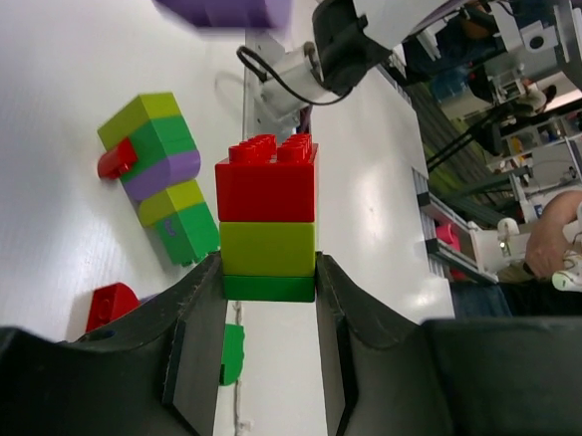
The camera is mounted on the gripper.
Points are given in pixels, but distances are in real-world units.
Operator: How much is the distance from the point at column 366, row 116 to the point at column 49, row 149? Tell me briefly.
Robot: My estimate is 0.589 m.
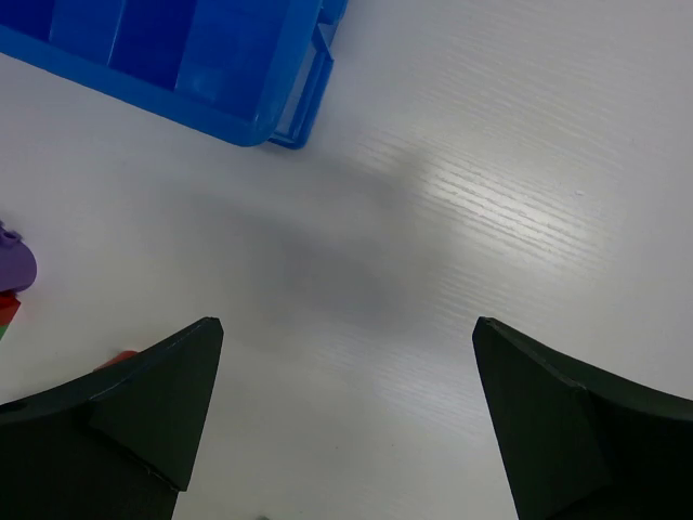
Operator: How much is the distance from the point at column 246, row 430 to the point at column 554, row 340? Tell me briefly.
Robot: My estimate is 0.211 m.
